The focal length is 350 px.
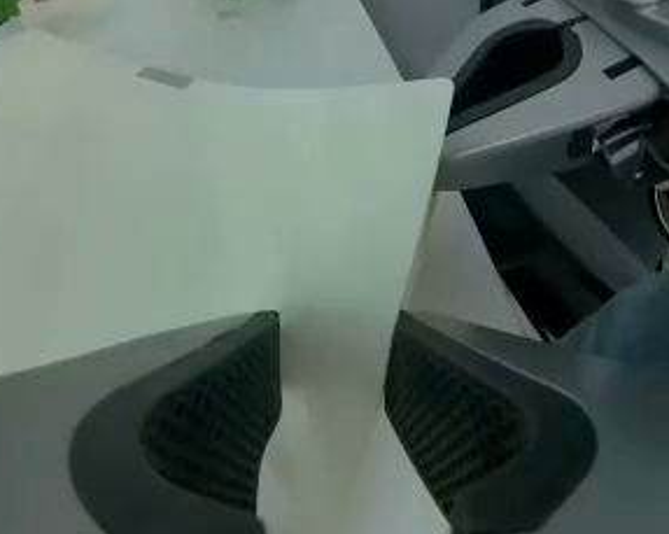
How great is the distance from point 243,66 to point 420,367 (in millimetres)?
276

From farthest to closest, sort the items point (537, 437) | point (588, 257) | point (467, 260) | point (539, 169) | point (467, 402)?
1. point (588, 257)
2. point (467, 260)
3. point (539, 169)
4. point (467, 402)
5. point (537, 437)

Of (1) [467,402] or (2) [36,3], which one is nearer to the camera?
(1) [467,402]

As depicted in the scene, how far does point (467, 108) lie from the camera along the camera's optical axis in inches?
5.36

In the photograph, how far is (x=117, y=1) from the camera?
11.72 inches

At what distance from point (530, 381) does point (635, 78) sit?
11.2cm

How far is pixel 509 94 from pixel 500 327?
126 millimetres

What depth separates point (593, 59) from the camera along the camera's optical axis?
100mm

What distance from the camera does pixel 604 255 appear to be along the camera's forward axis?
0.388 m

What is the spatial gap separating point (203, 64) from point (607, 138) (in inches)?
11.71

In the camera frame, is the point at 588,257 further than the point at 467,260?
Yes

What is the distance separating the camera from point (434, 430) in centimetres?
9.3

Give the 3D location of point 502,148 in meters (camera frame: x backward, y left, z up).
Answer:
(-0.115, -0.062, 0.040)

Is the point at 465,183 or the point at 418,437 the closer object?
the point at 418,437

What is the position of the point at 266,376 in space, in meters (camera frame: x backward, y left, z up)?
(-0.109, 0.020, -0.033)

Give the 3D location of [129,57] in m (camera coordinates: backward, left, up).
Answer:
(-0.257, 0.196, 0.180)

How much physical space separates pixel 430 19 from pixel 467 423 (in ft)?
2.452

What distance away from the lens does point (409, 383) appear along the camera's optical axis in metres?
0.101

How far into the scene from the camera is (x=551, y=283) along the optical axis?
1.440 feet

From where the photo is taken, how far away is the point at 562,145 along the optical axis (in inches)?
4.33

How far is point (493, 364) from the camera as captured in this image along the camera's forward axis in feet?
0.243

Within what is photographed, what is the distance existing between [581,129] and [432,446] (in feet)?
0.366

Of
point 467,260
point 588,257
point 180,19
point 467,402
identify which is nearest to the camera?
point 467,402
